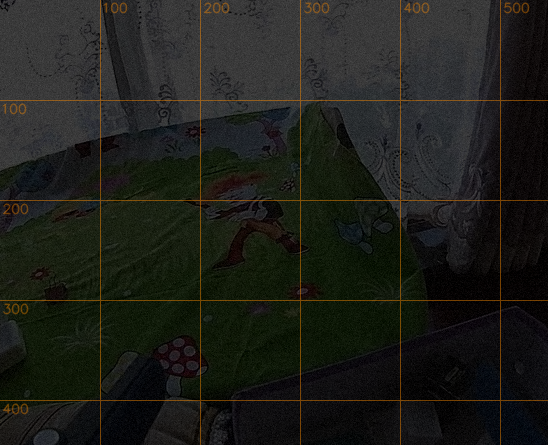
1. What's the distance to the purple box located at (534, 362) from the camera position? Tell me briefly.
It's about 31.4 cm away.
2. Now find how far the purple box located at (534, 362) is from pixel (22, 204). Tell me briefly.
I get 92.8 cm.
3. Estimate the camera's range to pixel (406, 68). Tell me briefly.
Approximately 86.8 cm.
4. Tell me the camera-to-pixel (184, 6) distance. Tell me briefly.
I'd estimate 73.1 cm.
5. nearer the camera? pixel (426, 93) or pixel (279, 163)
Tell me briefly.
pixel (279, 163)
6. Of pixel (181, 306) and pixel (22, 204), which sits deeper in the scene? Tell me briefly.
The more distant is pixel (22, 204).
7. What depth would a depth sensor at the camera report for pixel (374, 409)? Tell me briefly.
Close to 36.3 cm.
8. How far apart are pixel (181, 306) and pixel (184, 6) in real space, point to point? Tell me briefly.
I'd say 65.1 cm.
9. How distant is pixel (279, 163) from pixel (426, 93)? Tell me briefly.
Looks like 50.1 cm.
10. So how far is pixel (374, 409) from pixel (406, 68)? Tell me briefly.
It comes to 80.3 cm.
